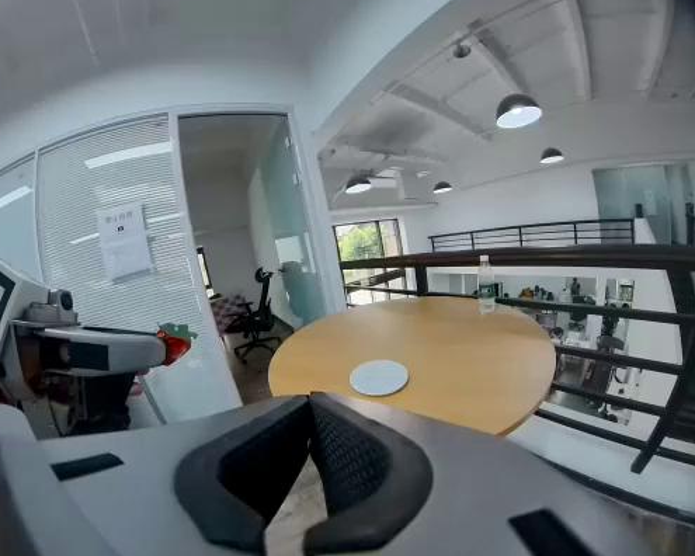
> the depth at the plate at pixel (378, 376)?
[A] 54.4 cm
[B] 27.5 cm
A
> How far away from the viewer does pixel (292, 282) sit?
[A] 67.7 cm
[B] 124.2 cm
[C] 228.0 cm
C
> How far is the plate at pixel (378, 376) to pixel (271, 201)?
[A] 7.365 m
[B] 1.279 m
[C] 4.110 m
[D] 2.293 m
D
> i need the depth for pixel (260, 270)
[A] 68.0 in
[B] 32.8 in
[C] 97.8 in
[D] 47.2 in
C
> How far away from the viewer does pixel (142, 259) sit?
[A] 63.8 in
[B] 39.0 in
B
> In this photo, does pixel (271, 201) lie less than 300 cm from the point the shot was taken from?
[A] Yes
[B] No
A
